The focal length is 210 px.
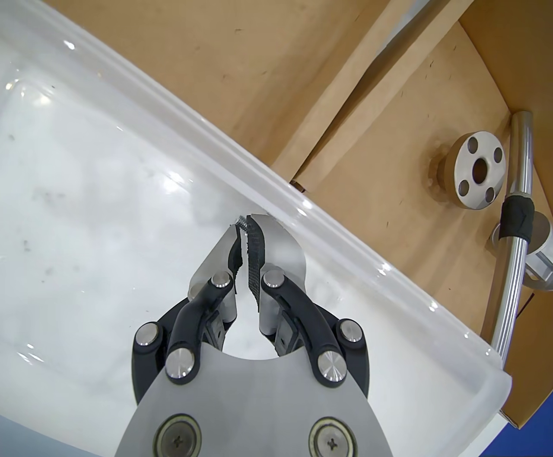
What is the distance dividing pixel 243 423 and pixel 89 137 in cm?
16.5

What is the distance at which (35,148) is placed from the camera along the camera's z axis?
0.122 metres

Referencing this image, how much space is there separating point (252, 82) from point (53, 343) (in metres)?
0.233

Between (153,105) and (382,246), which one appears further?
(382,246)

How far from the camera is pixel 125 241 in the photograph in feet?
0.456

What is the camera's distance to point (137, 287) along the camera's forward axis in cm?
14.3

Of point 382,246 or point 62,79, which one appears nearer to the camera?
point 62,79

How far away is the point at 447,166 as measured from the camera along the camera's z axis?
0.480 feet

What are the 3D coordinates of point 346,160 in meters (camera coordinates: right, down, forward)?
(0.059, -0.039, 0.153)

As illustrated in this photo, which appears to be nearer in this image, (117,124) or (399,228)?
(117,124)

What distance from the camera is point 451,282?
19.3cm

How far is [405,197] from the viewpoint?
6.58 inches

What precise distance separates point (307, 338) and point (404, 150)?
0.537 feet

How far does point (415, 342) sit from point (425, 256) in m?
0.093

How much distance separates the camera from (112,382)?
0.147 m

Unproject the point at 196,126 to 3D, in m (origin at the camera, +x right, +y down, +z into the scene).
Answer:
(-0.044, -0.054, 0.132)

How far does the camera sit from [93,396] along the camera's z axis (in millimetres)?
145
